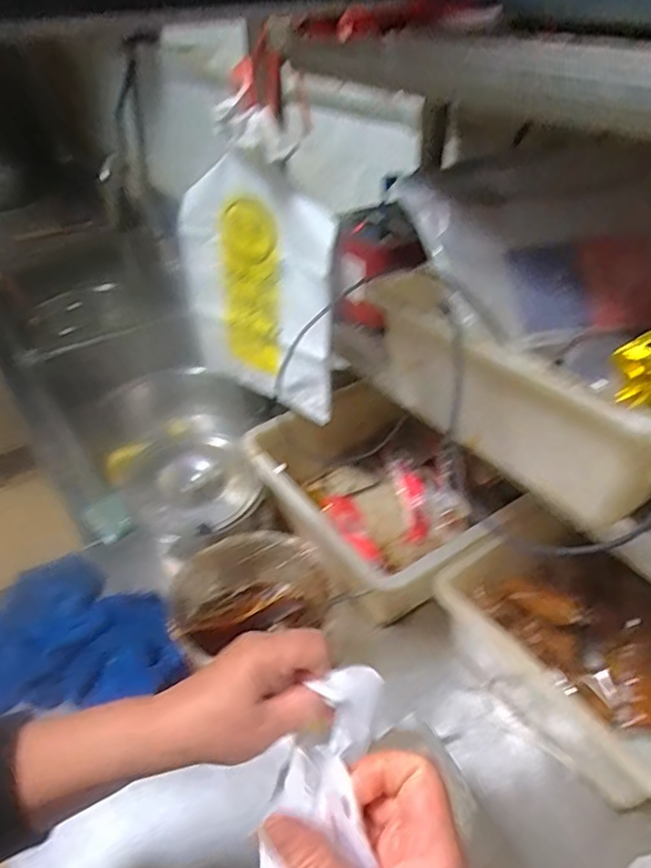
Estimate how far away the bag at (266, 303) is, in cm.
73.8
